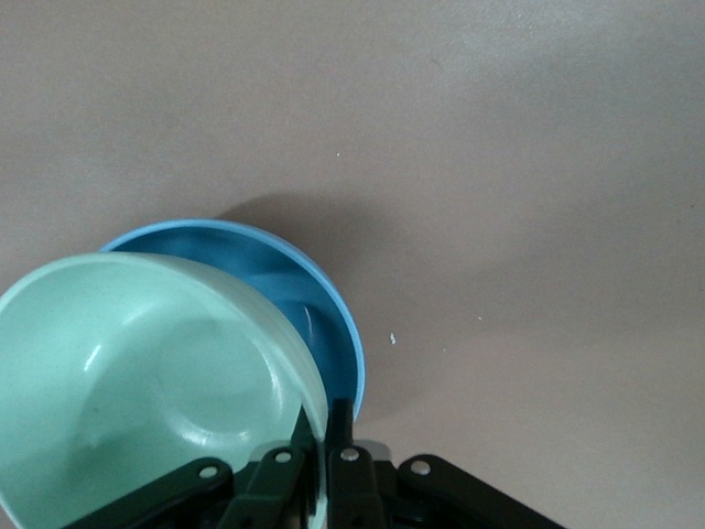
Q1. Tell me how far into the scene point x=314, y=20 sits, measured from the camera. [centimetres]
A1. 19.5 centimetres.

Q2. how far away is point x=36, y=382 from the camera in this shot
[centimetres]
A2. 15.9 centimetres.

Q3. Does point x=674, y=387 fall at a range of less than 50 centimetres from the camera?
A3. Yep.

